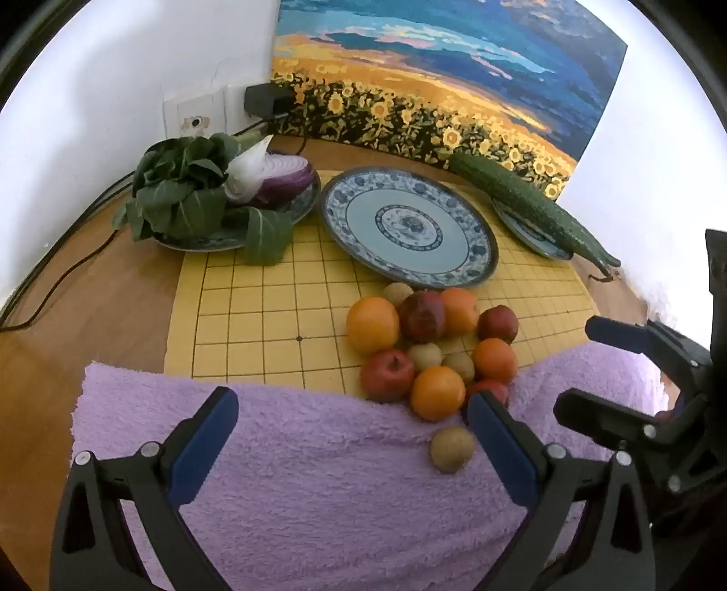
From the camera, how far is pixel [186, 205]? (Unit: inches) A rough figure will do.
Roughly 6 inches from the viewpoint.
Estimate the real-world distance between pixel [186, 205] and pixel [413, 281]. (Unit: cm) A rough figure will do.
Around 17 centimetres.
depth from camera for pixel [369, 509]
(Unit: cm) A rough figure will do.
Maybe 12 centimetres.
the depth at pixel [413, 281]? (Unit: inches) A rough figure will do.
The camera is 8 inches from pixel [413, 281].
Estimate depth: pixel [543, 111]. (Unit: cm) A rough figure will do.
The camera is 25 centimetres from pixel [543, 111].
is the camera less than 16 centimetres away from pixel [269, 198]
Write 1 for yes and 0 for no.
0
